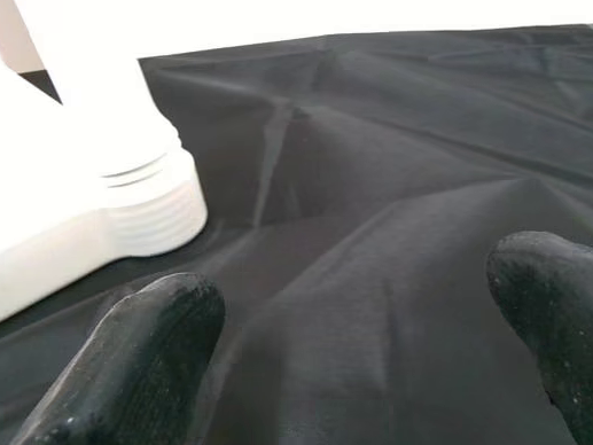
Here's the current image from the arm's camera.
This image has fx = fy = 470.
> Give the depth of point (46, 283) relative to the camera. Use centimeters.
~18.9 cm.
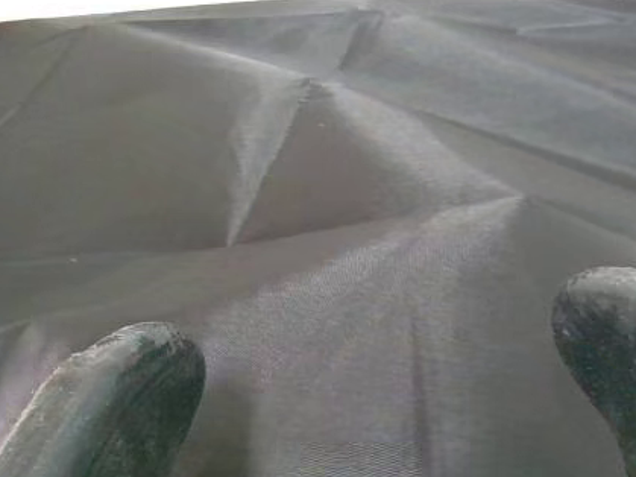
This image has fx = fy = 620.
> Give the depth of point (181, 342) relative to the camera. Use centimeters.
~9.6 cm.
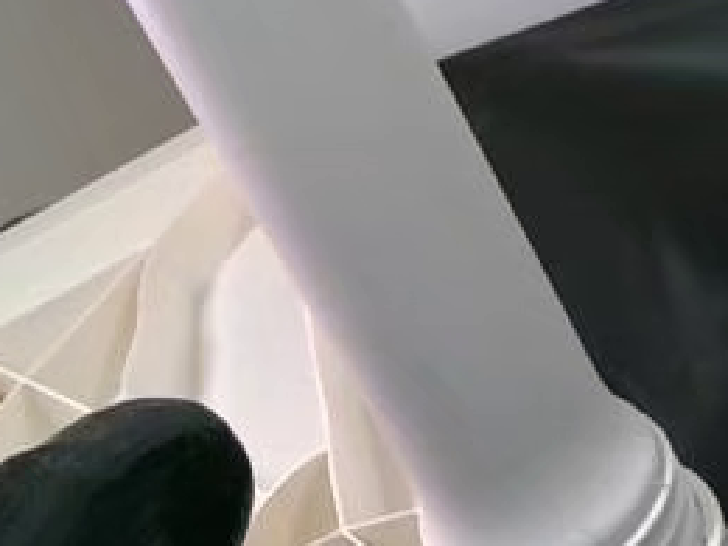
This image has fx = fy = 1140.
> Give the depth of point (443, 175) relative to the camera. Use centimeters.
~18.1 cm.
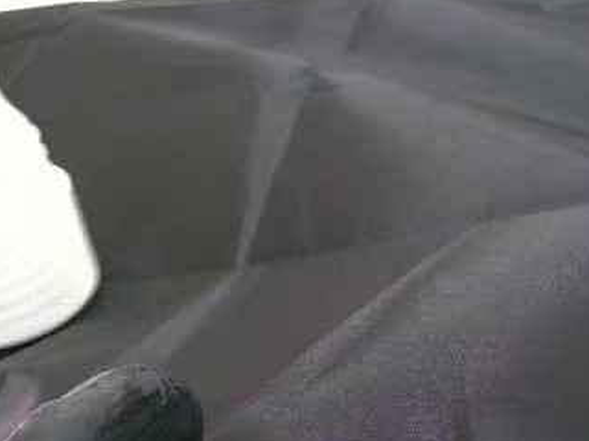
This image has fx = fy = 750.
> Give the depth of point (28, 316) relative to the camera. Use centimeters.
~16.5 cm.
